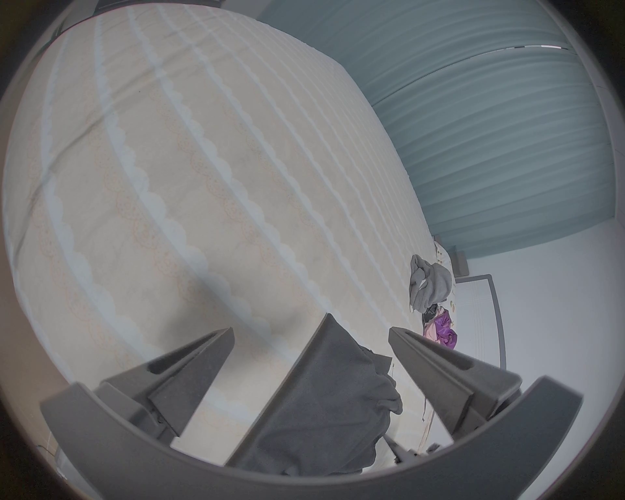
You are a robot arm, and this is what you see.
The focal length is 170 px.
(1) How far apart are the surface at x=440, y=258 and the surface at x=175, y=222 in real space, point to point, in inches?
Solution: 57.5 inches
(2) Work out how far the surface at x=440, y=258 is from the camera's viewpoint. In inches, please.
Solution: 42.8 inches
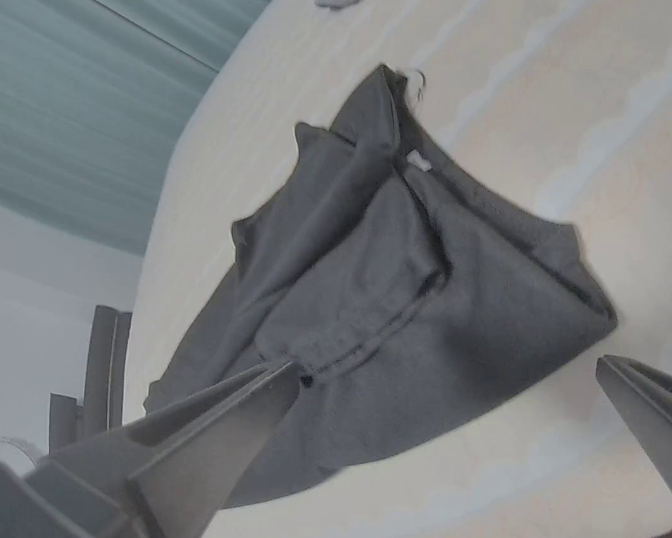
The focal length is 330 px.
(3) How far apart are the surface at x=328, y=8 and the surface at x=222, y=258 in real space, point to point, in inches?
Solution: 14.8 inches
(4) Work out how far the surface at x=651, y=477 is from the camera's viewpoint. In inches, please.
Solution: 2.6 inches
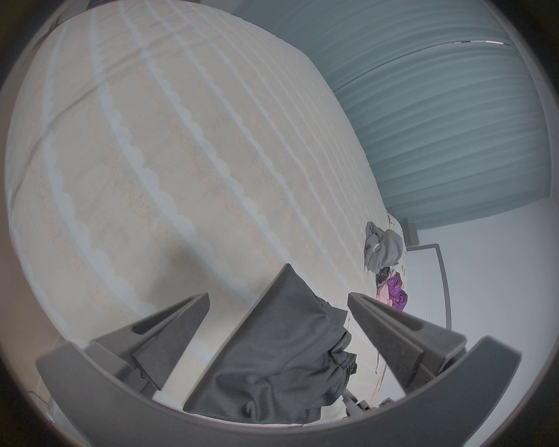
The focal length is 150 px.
(5) How far apart are the surface at x=225, y=319 and the surface at x=333, y=331 in real space, point to point, in inches?
Solution: 8.5 inches
(6) Work out how far the surface at x=189, y=182 is from the camera's viewpoint. In inches, please.
Solution: 5.4 inches
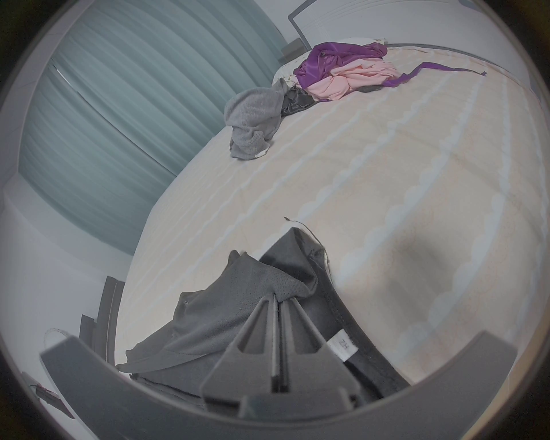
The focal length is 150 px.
(7) How far apart are the surface at x=267, y=206 and the surface at x=157, y=120 in real space, point to point, in inches?
Solution: 61.5 inches
(8) Work out how far the surface at x=266, y=105 is from the camera's viewpoint. In inches, please.
Solution: 12.9 inches
